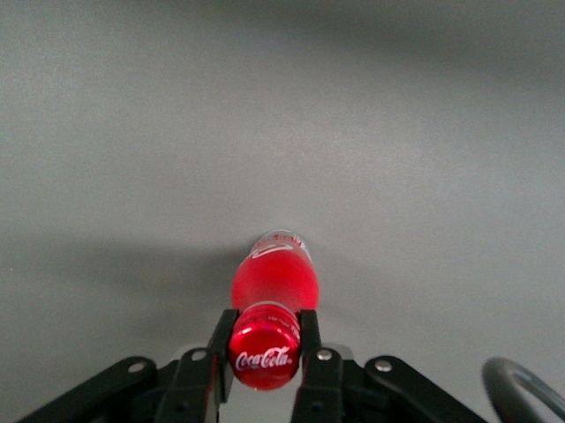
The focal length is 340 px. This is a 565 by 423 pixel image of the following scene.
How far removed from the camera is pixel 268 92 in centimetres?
28.7

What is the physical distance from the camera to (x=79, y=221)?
284mm

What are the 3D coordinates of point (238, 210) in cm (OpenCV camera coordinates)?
(-4.1, -0.2, 29.2)

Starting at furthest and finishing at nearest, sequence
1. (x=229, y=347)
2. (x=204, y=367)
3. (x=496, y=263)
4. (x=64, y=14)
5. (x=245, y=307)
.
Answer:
(x=496, y=263), (x=64, y=14), (x=245, y=307), (x=229, y=347), (x=204, y=367)

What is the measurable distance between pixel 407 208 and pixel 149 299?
23.8 cm

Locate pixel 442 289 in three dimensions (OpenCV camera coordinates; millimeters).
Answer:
(142, 70, 307)

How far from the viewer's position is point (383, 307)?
1.001ft

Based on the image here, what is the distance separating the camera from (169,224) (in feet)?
0.948

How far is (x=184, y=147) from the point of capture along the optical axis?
28.6 centimetres

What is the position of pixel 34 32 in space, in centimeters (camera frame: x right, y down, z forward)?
(-20.3, -14.5, 27.2)

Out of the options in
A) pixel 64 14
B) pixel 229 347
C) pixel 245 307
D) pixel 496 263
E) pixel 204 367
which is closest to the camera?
pixel 204 367

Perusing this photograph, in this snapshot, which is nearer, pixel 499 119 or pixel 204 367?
pixel 204 367

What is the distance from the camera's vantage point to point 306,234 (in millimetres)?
296

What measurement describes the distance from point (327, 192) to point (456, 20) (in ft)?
0.603

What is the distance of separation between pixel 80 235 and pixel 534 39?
425 millimetres

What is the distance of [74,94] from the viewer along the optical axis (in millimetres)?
277

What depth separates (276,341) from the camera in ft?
0.392

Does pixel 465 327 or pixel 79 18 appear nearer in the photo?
pixel 79 18

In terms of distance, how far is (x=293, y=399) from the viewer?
0.300m

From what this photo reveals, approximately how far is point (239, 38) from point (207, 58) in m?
0.032

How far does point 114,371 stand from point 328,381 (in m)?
0.064

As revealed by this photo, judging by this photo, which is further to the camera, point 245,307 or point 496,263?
point 496,263

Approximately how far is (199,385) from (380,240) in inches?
9.22
